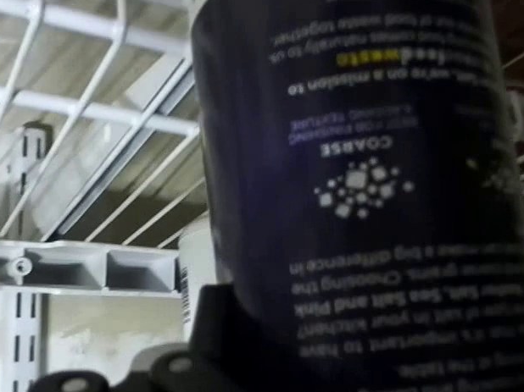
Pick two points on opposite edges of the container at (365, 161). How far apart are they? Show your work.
Physical span ~ 7.1 cm
Opposite edges: (211, 230), (517, 170)
Span in the image = sqrt((517 - 211)**2 + (230 - 170)**2) = 312 px
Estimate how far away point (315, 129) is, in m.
0.13
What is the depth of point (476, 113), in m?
0.13
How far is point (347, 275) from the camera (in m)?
0.12
